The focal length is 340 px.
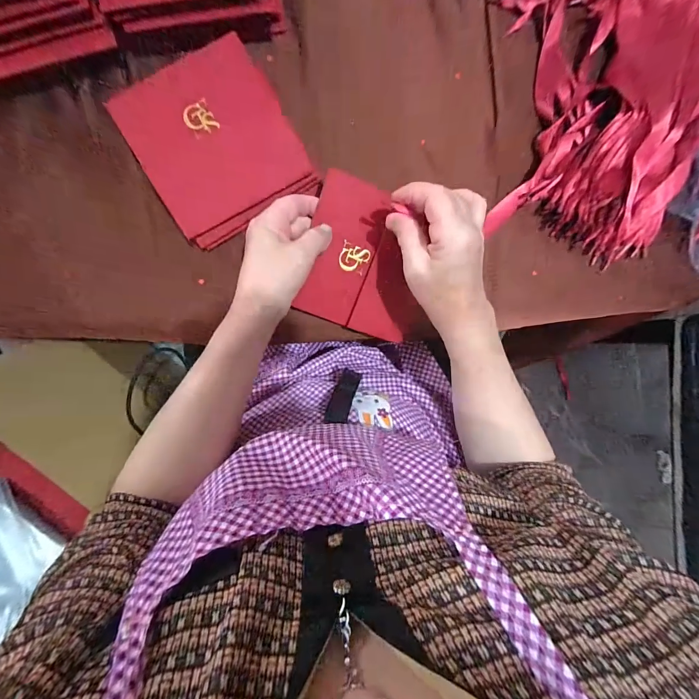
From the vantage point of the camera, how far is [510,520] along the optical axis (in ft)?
0.80

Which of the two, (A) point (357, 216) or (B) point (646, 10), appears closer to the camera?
(A) point (357, 216)

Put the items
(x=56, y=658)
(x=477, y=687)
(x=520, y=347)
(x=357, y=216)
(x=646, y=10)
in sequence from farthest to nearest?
(x=520, y=347) → (x=646, y=10) → (x=357, y=216) → (x=56, y=658) → (x=477, y=687)

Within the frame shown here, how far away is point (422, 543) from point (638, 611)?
10.8 centimetres

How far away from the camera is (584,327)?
64.1 cm

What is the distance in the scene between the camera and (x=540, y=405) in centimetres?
94.4

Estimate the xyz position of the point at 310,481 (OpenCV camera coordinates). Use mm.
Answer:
(-28, 95, 242)

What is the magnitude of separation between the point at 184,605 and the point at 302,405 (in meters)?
0.23

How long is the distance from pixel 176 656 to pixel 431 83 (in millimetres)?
507

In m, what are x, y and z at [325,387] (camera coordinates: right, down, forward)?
(-0.028, 0.045, 0.399)

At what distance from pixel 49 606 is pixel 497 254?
46.9cm

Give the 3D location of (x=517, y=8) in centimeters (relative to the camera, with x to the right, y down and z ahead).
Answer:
(18.2, -37.1, 36.6)

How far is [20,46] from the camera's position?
11.59 inches

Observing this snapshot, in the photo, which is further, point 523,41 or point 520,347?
point 520,347

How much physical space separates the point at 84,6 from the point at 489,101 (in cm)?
39.4

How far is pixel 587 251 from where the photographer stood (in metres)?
0.39

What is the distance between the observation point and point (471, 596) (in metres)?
0.17

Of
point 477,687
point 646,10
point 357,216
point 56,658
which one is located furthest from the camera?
point 646,10

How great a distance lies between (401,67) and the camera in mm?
366

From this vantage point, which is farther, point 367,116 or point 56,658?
point 367,116

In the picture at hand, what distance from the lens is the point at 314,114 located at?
0.36m

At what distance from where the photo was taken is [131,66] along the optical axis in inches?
13.37

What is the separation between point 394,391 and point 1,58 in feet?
1.61
